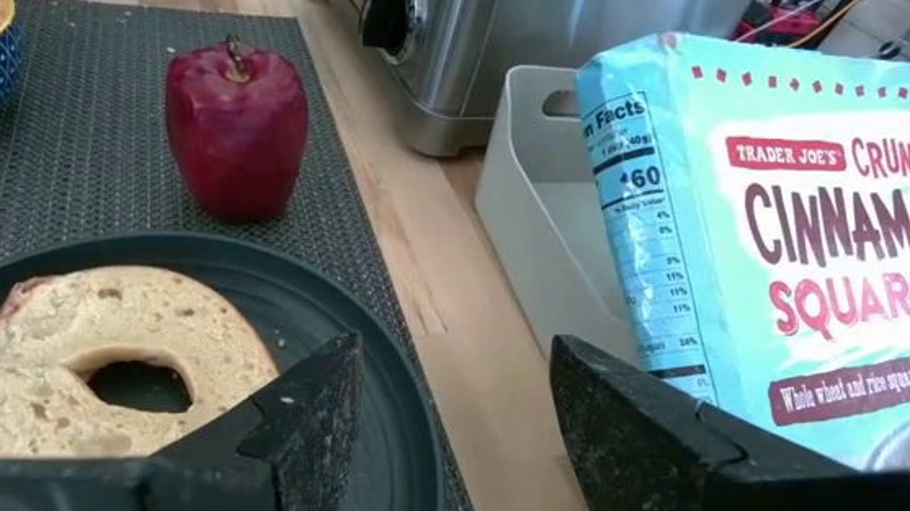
**Question:** If I tell the robot to shift its gripper leftward in the camera frame, will that help it reach the bagel?
**Answer:** yes

**Question:** In photo terms, if a rope tied to the bagel is pulled leftwards, does the bagel move away from the centre or toward the centre?
**Answer:** away from the centre

**Question:** If this photo were turned upside down, which would then appear higher in it: the red apple or the bagel?
**Answer:** the bagel

**Question:** Which way should I slide the picture under the crop box to centre the red apple, left or right?
**Answer:** right

**Question:** Scanning the photo bottom row first and moving up, which gets encountered earlier, the bagel or the red apple?
**Answer:** the bagel

**Question:** Quick one, camera's view: which side of the red apple is farther from the gripper, left or right?
**Answer:** left

